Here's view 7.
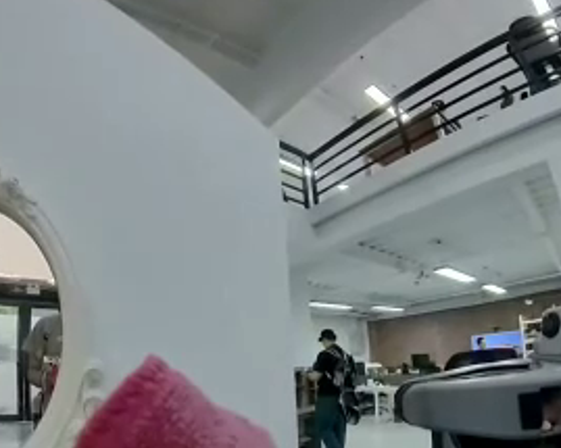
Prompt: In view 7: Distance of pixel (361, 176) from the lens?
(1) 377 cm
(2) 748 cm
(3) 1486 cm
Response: 1

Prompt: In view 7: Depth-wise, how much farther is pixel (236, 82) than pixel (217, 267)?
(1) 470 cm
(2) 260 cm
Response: 1

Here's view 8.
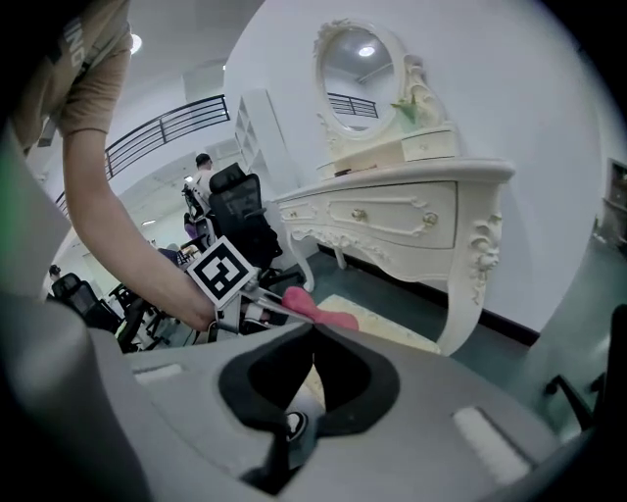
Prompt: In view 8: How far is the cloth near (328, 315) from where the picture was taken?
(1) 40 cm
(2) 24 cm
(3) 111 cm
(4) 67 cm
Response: 2

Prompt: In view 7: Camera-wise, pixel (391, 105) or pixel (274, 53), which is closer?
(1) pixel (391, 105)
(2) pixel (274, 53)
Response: 1

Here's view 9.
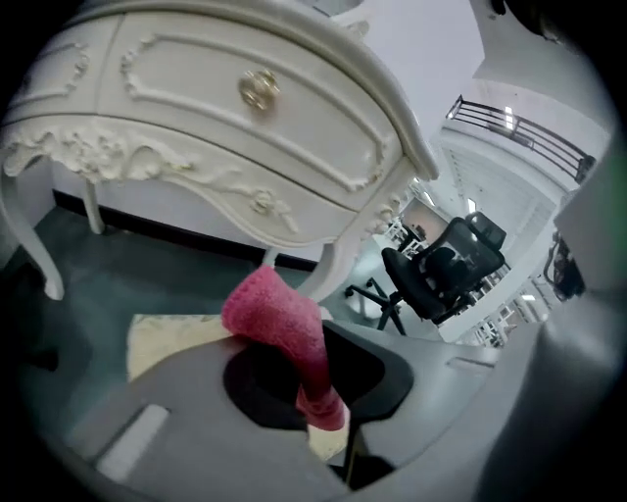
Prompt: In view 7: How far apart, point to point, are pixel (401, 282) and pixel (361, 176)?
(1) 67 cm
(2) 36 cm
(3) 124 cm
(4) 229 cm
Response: 4

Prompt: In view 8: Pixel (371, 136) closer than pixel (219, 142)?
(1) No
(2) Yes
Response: 2

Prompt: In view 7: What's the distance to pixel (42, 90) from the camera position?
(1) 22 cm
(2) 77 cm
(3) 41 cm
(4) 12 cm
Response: 2

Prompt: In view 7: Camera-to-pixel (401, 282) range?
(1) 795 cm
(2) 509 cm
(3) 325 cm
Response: 2

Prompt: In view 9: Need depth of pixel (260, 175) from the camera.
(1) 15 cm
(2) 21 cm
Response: 1

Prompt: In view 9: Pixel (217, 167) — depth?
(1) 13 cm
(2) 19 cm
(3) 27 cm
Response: 1

